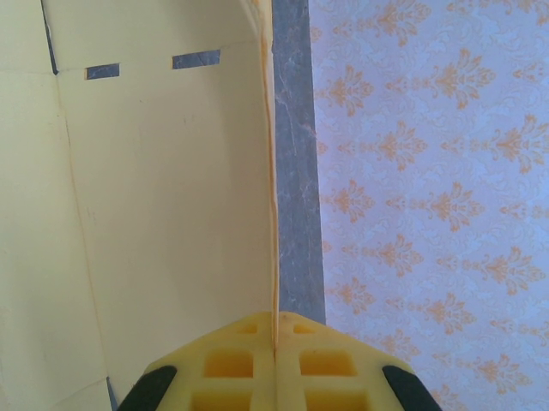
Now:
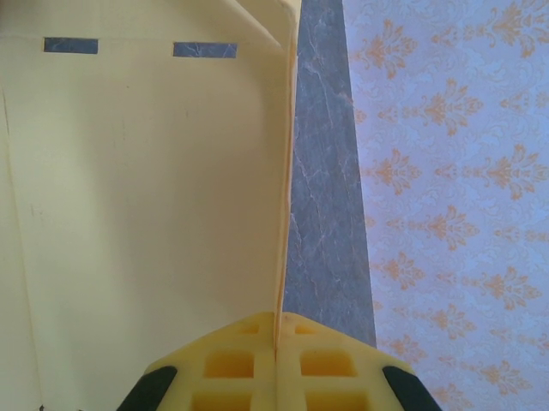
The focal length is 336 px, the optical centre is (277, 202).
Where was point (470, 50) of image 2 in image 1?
[417, 98]
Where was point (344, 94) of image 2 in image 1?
[308, 126]
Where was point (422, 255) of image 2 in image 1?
[373, 281]
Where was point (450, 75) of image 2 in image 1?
[401, 118]
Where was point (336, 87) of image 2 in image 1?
[301, 119]
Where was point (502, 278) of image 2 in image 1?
[443, 304]
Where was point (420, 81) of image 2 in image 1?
[376, 121]
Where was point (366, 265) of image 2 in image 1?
[321, 289]
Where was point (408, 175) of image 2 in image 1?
[363, 205]
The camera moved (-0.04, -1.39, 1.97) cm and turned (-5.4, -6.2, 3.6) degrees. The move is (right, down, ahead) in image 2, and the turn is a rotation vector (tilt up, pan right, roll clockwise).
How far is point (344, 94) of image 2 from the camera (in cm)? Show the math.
Match in image 1: (308, 126)
Lens distortion: small
Corrected for the turn = (308, 126) rotated by (5.4, 6.2, -3.6) degrees = (340, 87)
Parallax in y = 87 - 94 = -7 px, too small to triangulate
Estimated depth ≈ 36.7 cm
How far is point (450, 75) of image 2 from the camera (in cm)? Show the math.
Match in image 1: (401, 118)
Lens distortion: small
Corrected for the turn = (401, 118) rotated by (5.4, 6.2, -3.6) degrees = (442, 69)
Parallax in x = 442 - 450 = -8 px, too small to triangulate
Estimated depth ≈ 34.3 cm
